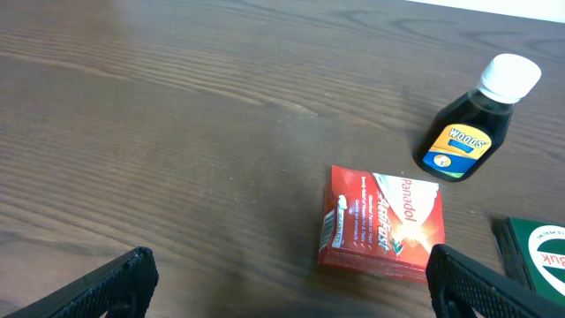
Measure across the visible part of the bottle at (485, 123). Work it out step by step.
Real size ≈ 4.7 cm
Edges: (459, 97), (503, 140)
Size in the image = √((503 - 459)² + (140 - 97)²) = 62 px
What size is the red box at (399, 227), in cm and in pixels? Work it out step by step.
Real size ≈ 8.3 cm
Edges: (323, 215), (444, 235)
Size in the image = √((444 - 323)² + (235 - 215)²) = 123 px
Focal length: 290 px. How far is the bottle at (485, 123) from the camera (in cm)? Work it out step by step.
Depth = focal length · real size / size in the image = 290 · 4.7 / 62 = 22.0 cm
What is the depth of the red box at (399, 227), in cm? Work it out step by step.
Depth = focal length · real size / size in the image = 290 · 8.3 / 123 = 19.6 cm
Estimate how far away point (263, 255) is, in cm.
21.4
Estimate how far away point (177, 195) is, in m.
0.242
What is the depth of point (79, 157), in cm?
26.2
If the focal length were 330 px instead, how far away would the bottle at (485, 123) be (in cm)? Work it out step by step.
Depth = focal length · real size / size in the image = 330 · 4.7 / 62 = 25.0 cm
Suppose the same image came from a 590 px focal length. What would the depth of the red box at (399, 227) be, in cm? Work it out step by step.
Depth = focal length · real size / size in the image = 590 · 8.3 / 123 = 39.8 cm
